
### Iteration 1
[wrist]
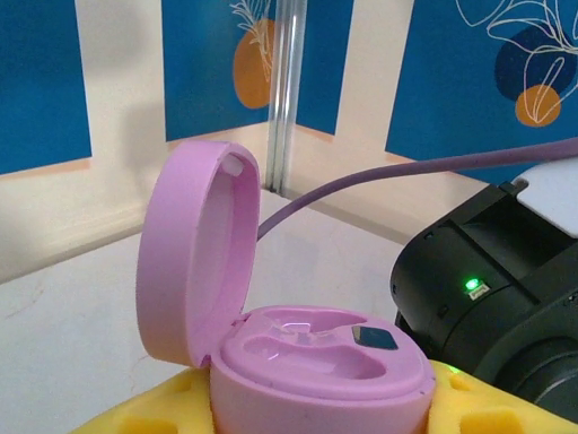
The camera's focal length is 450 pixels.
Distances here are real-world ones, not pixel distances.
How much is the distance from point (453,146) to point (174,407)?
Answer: 0.733 metres
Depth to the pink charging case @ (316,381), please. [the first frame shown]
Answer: 0.064 metres

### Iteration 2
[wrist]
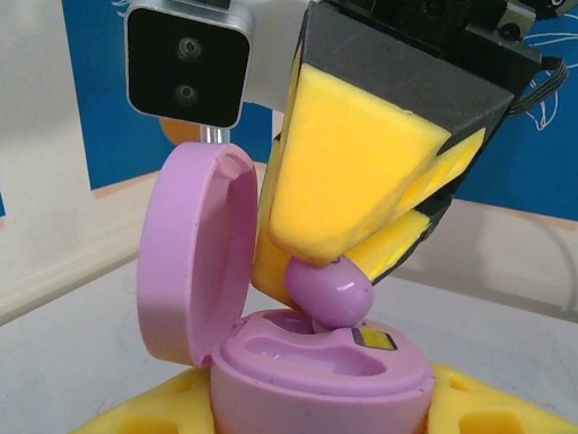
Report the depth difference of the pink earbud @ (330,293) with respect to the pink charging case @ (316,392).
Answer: 0.029 metres
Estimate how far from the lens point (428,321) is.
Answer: 0.593 metres

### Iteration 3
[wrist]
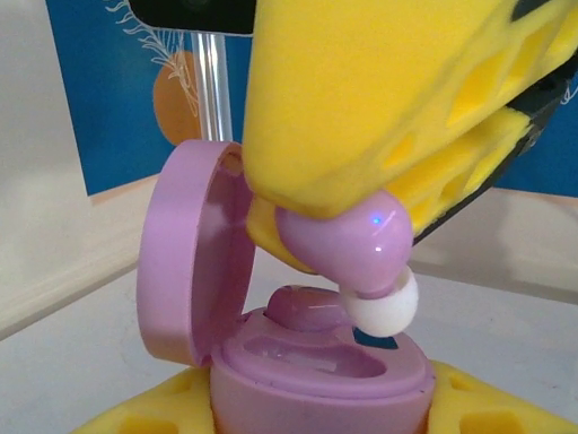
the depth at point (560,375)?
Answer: 0.437 metres
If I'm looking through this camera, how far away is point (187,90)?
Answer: 0.795 metres
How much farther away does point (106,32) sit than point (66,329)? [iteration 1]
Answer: 0.091 metres
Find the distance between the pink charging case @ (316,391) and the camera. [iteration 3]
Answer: 0.061 metres
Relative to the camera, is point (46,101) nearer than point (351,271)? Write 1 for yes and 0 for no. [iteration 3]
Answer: 0
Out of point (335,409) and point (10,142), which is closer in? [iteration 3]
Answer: Point (335,409)
